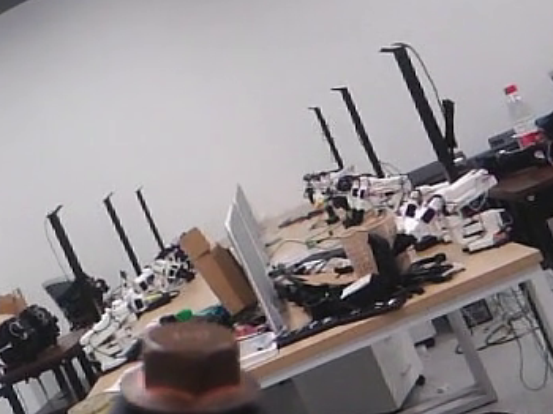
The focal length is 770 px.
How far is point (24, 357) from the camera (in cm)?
271.3
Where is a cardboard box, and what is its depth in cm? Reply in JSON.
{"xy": [218, 264], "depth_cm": 225.3}
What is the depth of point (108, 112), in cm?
507.9
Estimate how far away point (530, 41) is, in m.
4.502
